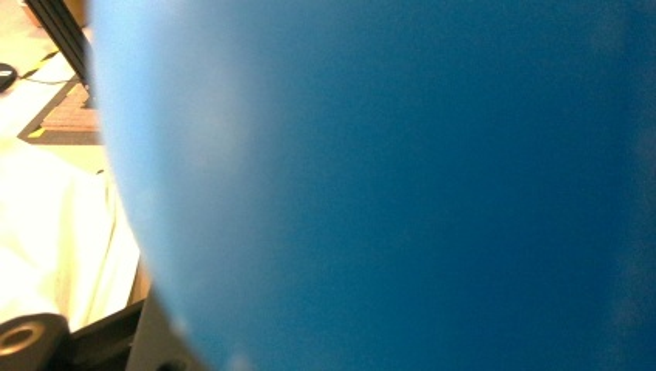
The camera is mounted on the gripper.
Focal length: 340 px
extra camera distance the surface at 39,50 compared to the surface at 81,260:
148.5 cm.
measured depth of the surface at 68,155:
121.6 cm.
distance to the surface at 51,189 minus distance to the surface at 59,311:
6.2 cm.
depth reading for the surface at 71,99:
146.0 cm.
spatial distance the surface at 68,190 to the surface at 81,260:
7.5 cm.
sensor-to-surface at 68,190 distance:
32.2 cm.
the surface at 71,99 ↔ the surface at 68,155 distance:
40.1 cm.
